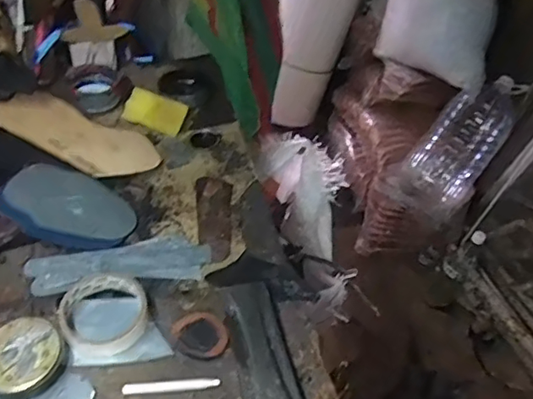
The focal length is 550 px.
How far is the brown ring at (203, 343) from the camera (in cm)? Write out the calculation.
Endpoints: (172, 335), (228, 335)
Physical size ≈ 5.8 cm
Size in pixels = 228 - 172 = 56 px
Depth = focal length · physical size / size in pixels = 550 · 5.8 / 56 = 57.0 cm
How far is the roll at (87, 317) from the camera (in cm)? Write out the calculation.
Endpoints: (57, 314), (147, 314)
Physical size ≈ 9.3 cm
Size in pixels = 147 - 57 = 90 px
Depth = focal length · physical size / size in pixels = 550 · 9.3 / 90 = 56.8 cm
